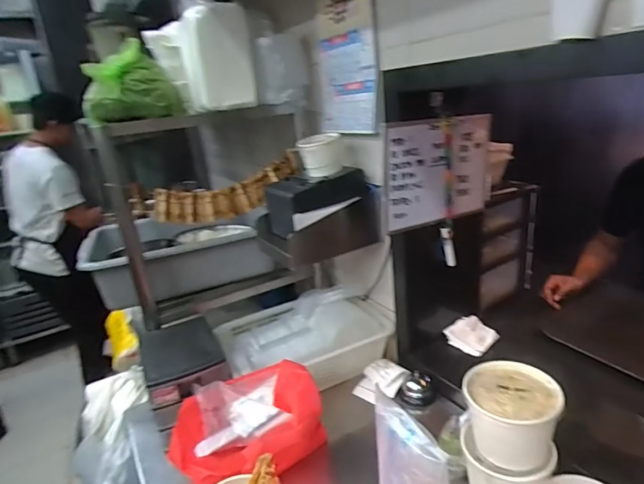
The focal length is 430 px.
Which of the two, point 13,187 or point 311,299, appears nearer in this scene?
point 311,299

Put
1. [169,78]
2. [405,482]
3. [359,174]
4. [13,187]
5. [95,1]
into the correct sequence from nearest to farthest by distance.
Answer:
[405,482] < [359,174] < [169,78] < [95,1] < [13,187]

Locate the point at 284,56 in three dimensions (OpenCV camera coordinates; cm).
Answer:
(-8.9, -45.1, 104.5)

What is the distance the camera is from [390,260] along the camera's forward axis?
3.306 ft

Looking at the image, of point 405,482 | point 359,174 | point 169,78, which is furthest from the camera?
point 169,78

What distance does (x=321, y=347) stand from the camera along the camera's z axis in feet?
3.225

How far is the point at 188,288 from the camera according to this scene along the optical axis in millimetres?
1176

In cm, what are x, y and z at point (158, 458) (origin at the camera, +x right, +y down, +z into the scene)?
(-31.5, 41.9, 84.5)

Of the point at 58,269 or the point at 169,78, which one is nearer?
the point at 169,78

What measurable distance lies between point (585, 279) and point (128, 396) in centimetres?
123.4

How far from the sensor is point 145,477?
83.4 cm

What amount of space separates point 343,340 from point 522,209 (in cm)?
61.6

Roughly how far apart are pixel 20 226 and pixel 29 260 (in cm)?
21.9

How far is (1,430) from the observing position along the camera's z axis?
88.03 inches

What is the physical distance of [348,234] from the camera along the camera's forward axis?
102.7 cm

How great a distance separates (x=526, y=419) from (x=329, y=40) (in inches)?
33.82

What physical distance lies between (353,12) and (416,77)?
208mm

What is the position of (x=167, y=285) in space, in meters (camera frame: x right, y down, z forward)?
(-0.399, 0.111, 1.122)

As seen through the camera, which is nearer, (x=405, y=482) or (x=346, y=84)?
(x=405, y=482)

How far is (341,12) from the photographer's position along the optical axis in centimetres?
93.2

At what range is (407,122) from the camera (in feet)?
2.780

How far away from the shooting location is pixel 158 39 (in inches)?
43.43

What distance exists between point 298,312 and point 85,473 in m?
0.640
